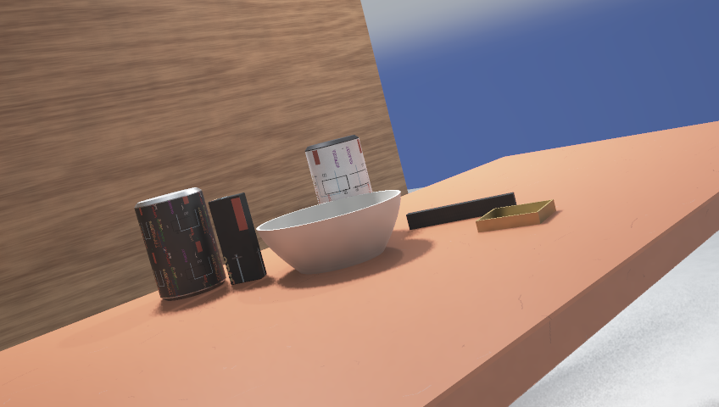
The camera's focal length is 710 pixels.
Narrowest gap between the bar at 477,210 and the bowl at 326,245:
0.046m
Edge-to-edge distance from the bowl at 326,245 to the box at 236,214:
0.011m
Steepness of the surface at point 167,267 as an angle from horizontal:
90°
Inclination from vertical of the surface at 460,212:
0°
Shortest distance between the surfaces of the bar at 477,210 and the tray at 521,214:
0.035m
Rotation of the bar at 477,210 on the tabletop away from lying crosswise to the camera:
19°
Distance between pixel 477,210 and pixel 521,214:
0.115m
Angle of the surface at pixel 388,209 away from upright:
20°
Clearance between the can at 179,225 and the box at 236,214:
0.013m
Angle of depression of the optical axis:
6°
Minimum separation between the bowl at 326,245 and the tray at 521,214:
0.078m
